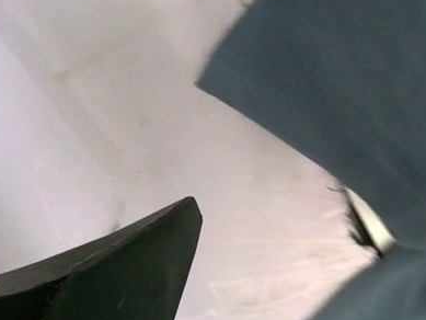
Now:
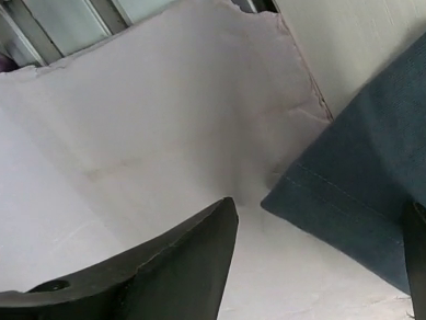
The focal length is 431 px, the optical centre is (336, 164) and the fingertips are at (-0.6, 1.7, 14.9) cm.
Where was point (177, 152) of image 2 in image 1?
[128, 45]
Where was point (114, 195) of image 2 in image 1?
[80, 94]
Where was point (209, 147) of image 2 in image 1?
[151, 37]
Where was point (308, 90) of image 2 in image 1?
out of view
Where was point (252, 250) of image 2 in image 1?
[194, 133]
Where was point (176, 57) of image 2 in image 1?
out of view
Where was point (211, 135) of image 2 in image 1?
[153, 26]
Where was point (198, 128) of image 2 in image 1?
[142, 21]
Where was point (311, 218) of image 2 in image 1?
[237, 95]
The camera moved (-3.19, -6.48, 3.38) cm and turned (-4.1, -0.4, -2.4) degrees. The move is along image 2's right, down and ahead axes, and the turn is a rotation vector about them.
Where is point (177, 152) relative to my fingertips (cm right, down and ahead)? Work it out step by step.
Match in image 1: (128, 45)
Lens distortion: small
Without the rotation = (128, 45) rotated by (4.1, 0.4, 2.4) degrees = (133, 3)
Disparity in y = 3 - 152 = -149 px
Pixels from centre = 3 - 164 = -161 px
Depth = (focal length × move down - pixels from centre × move ahead) / disparity = (431 × (-6.48) - (-161) × 3.38) / (-149) = (-2792.88 - (-544.18)) / (-149) = -2248.7 / (-149) = 15.1 cm
Right of the camera = (x - centre x) × depth / focal length = (177 - 336) × 15.1 / 431 = -5.6 cm
Down from the camera = (y - centre y) × depth / focal length = (152 - 164) × 15.1 / 431 = -0.4 cm
Offset = (right, down, depth) - fingertips = (-5.6, -0.4, 15.1) - (-0.6, 1.7, 14.9) = (-5.0, -2.1, 0.2) cm
Would closing now pinch that exact spot? no
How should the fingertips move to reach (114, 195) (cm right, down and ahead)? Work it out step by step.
Match in image 1: (80, 94)
Lens distortion: small
Without the rotation = (80, 94) rotated by (4.1, 0.4, 2.4) degrees = (84, 51)
Disparity in y = 51 - 195 = -144 px
Pixels from centre = 51 - 164 = -113 px
Depth = (focal length × move down - pixels from centre × move ahead) / disparity = (431 × (-6.48) - (-113) × 3.38) / (-144) = (-2792.88 - (-381.94)) / (-144) = -2410.94 / (-144) = 16.7 cm
Right of the camera = (x - centre x) × depth / focal length = (114 - 336) × 16.7 / 431 = -8.6 cm
Down from the camera = (y - centre y) × depth / focal length = (195 - 164) × 16.7 / 431 = 1.2 cm
Offset = (right, down, depth) - fingertips = (-8.6, 1.2, 16.7) - (-0.6, 1.7, 14.9) = (-8.0, -0.5, 1.8) cm
Would closing now pinch that exact spot? no
